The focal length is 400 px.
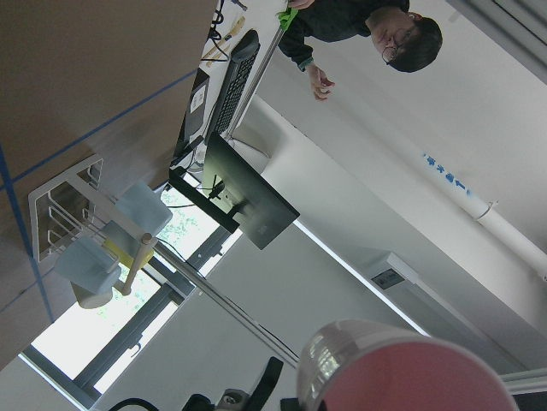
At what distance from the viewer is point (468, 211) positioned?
8.130 feet

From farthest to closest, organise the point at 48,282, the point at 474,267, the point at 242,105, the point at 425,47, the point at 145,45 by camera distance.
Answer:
the point at 474,267, the point at 242,105, the point at 425,47, the point at 48,282, the point at 145,45

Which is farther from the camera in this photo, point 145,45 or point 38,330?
point 38,330

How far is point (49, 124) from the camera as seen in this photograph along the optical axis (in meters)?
0.520

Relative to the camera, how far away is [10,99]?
0.433 m

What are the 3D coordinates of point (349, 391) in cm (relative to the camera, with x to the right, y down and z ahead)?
(4.1, 9.8, 21.2)

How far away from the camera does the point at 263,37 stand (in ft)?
4.173

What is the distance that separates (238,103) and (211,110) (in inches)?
6.54

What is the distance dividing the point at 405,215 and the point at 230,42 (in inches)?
66.06

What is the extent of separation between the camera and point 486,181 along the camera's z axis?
2.718 meters

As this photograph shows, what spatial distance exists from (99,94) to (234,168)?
53.8 cm

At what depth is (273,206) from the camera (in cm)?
107.8

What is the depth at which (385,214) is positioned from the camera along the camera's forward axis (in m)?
2.447

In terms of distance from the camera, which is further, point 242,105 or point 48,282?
point 242,105

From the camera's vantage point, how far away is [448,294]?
2.592m

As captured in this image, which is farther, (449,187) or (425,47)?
(449,187)

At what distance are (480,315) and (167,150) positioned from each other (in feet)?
7.848

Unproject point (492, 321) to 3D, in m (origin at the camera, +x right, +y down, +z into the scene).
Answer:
(1.393, 0.723, 2.525)

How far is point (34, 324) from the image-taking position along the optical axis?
103.7 centimetres

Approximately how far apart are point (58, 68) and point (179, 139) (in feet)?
2.233

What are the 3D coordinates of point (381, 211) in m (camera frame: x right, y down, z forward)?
(0.665, 0.025, 2.455)

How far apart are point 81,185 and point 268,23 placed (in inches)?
33.35

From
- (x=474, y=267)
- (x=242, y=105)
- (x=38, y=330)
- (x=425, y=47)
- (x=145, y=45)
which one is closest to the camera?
(x=145, y=45)
